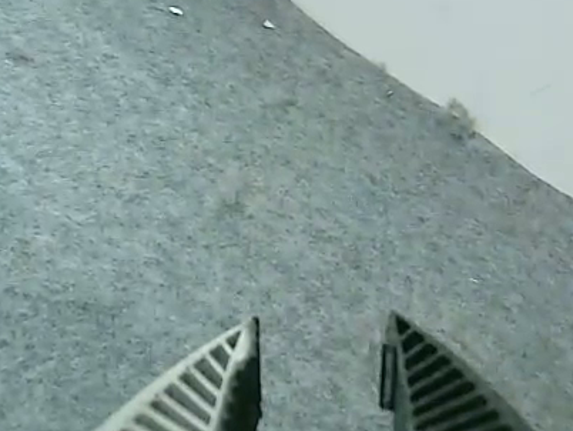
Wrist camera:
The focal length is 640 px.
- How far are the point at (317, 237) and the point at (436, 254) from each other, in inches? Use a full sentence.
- The distance separating the point at (317, 237) and the point at (436, 254) is roughly 2.8 inches.
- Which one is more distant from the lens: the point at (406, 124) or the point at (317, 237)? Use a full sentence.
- Seen from the camera, of the point at (406, 124) and the point at (317, 237) the further one is the point at (406, 124).
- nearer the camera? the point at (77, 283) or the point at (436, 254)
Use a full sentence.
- Comparing the point at (77, 283) and the point at (436, 254), the smaller distance from the camera belongs to the point at (77, 283).
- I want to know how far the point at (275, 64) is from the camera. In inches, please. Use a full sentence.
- Measured from the camera, the point at (275, 64) is 17.5 inches away.
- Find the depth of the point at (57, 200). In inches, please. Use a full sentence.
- The estimated depth of the point at (57, 200) from the camera is 11.4 inches.
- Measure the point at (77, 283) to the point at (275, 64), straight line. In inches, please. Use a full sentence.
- Going straight from the point at (77, 283) to the point at (275, 64) covers 9.3 inches.
